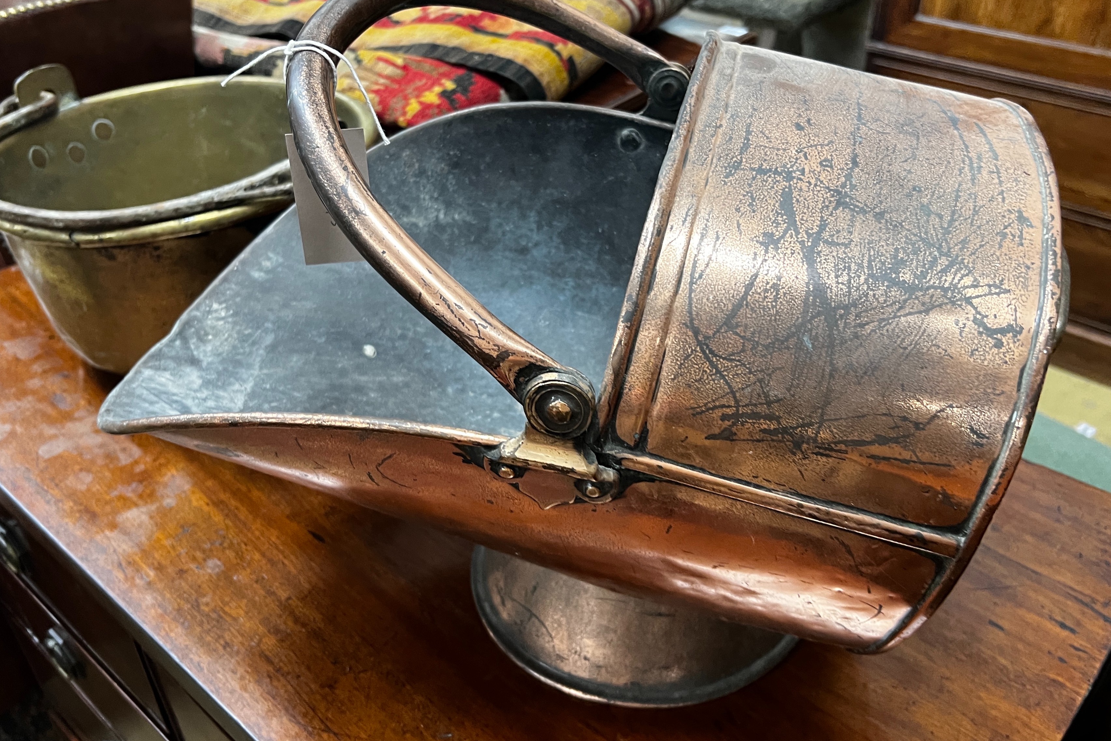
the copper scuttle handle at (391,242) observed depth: 50.1cm
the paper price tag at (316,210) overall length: 7.2cm
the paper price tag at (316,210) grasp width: 4.0cm
